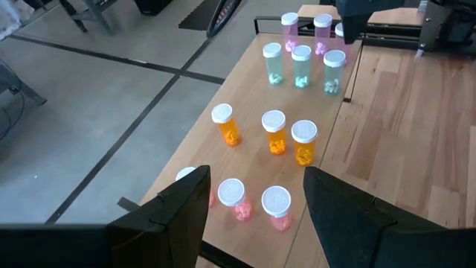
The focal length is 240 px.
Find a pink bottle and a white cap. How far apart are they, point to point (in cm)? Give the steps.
Pink bottle: at (232, 196), depth: about 23.0 cm
White cap: at (277, 196), depth: about 21.9 cm
Difference in the image plane: about 4.1 cm
Depth difference = 23.0 - 21.9 = 1.1 cm
Straight-line distance = sqrt(difference in the image plane^2 + depth difference^2) = sqrt(4.1^2 + 1.1^2) = 4.2 cm
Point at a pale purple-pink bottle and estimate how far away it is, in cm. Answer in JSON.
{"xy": [323, 21], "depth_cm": 36.9}
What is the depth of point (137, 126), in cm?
193.6
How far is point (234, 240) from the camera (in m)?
0.263
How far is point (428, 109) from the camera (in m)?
0.472
